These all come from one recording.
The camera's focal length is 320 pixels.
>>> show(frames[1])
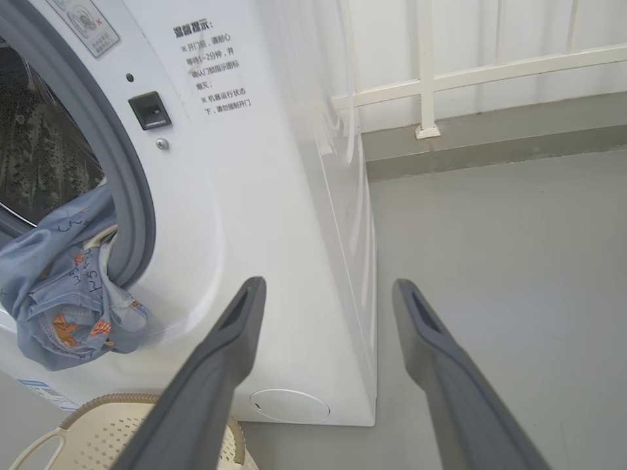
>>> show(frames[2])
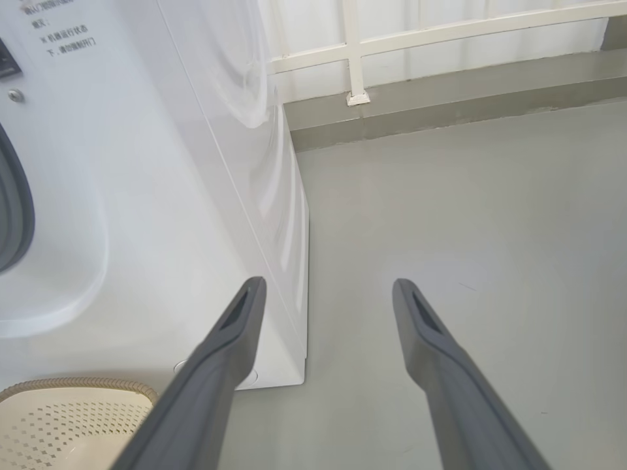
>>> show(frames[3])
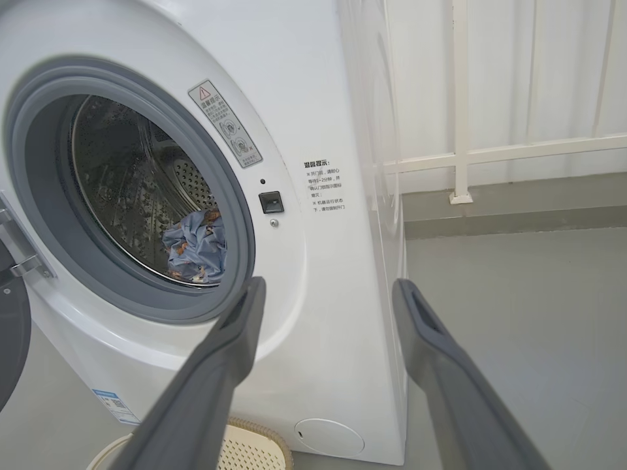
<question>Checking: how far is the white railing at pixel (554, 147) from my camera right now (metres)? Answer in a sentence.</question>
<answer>The picture puts the white railing at pixel (554, 147) at a depth of 0.868 m.</answer>
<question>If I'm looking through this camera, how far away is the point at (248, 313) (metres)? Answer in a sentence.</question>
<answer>The distance between the lens and the point at (248, 313) is 0.087 m.</answer>
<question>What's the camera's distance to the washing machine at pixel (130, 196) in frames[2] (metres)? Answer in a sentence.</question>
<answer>The depth of the washing machine at pixel (130, 196) in frames[2] is 0.219 m.</answer>
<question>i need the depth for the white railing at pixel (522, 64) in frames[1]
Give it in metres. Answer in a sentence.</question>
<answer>The estimated depth of the white railing at pixel (522, 64) in frames[1] from the camera is 0.784 m.</answer>
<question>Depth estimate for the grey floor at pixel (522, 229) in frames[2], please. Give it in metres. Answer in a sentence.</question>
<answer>From the look of it, the grey floor at pixel (522, 229) in frames[2] is 0.573 m from the camera.</answer>
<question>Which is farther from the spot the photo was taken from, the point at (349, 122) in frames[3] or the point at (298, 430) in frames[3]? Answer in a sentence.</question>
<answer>Between the point at (349, 122) in frames[3] and the point at (298, 430) in frames[3], the one lying at greater depth is the point at (298, 430) in frames[3].</answer>
